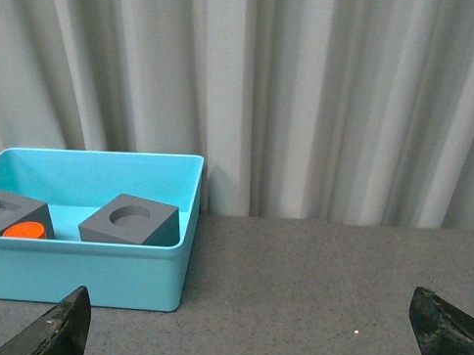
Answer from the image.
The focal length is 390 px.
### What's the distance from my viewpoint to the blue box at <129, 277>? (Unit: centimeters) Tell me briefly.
I'd say 42.3 centimeters.

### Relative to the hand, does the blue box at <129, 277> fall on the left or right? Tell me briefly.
From what I can see, left.

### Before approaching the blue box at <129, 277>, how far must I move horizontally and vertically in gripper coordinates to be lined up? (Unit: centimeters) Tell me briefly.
The gripper should go 9.6 centimeters left and 20.7 centimeters down.

